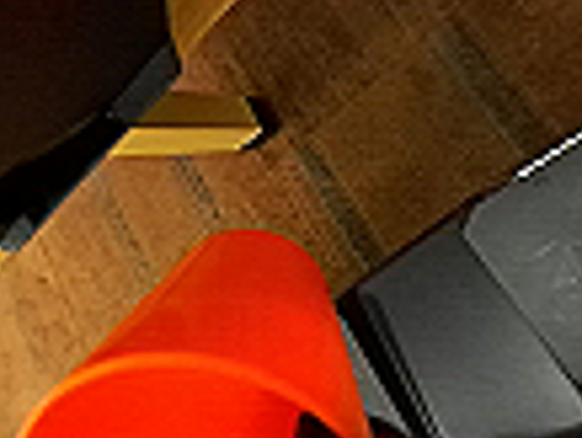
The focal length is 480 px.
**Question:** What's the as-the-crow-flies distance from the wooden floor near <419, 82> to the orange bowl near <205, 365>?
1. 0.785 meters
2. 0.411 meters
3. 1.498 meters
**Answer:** 1. 0.785 meters

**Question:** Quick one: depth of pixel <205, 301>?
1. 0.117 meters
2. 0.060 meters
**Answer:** 1. 0.117 meters

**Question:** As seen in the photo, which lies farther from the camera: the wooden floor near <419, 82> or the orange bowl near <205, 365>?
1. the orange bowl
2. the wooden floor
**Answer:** 2. the wooden floor

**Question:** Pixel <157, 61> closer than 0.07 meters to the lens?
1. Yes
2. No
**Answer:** 2. No

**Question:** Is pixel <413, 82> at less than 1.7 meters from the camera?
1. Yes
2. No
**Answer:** 1. Yes

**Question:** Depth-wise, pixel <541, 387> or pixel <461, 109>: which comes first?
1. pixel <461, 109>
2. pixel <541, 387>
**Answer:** 2. pixel <541, 387>

